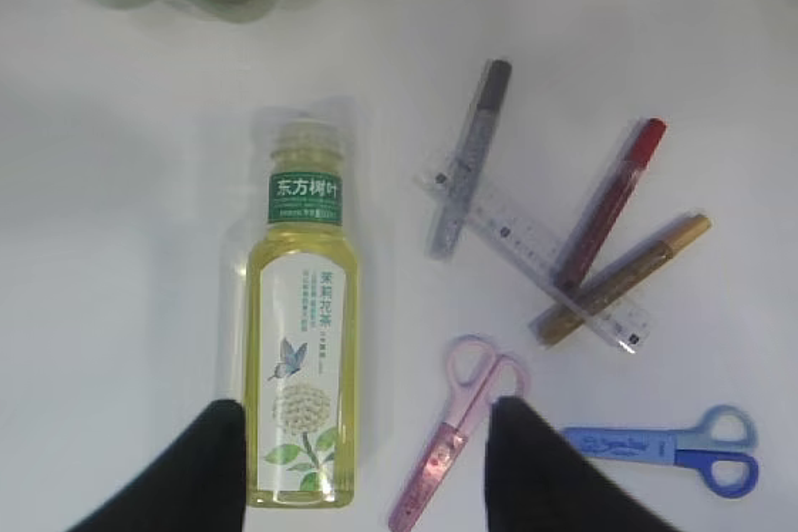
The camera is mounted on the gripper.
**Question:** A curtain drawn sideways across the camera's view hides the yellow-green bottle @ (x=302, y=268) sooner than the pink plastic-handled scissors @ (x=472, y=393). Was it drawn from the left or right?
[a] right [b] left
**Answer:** b

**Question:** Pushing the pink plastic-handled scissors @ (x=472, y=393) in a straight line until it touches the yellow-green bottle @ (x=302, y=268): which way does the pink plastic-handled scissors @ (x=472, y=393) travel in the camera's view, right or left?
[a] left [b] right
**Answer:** a

